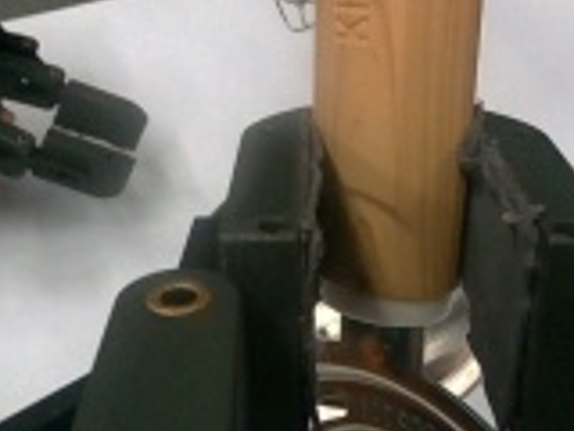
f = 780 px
which nearer the point at (138,195) vs the point at (514,353): The point at (514,353)
the point at (288,102) depth (from camera): 17.3 inches
measured depth of the point at (98,296): 14.1 inches
the point at (529,73) depth: 17.8 inches
camera range to the point at (41,263): 14.6 inches
Distance (the point at (514,353), the point at (41,263)): 12.7 inches
the point at (288,102) / the point at (98,296) distance: 6.1 inches
